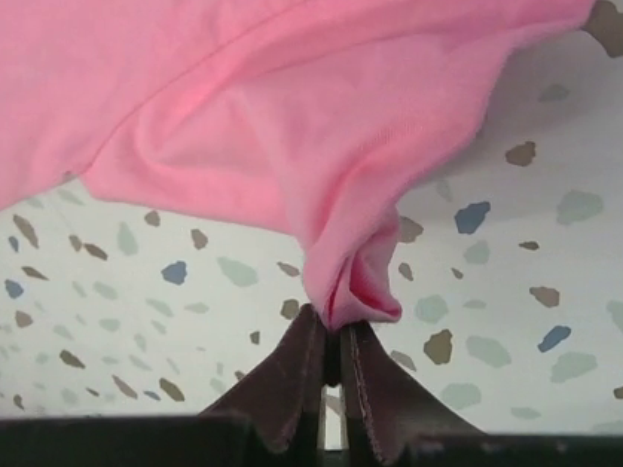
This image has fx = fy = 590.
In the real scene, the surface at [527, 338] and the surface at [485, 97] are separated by 10.0cm, point to point.
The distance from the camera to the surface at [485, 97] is 16.3cm.
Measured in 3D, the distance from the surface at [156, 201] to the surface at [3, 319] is 20.4cm.
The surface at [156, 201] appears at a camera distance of 24.5cm.
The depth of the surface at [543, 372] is 22.2cm.
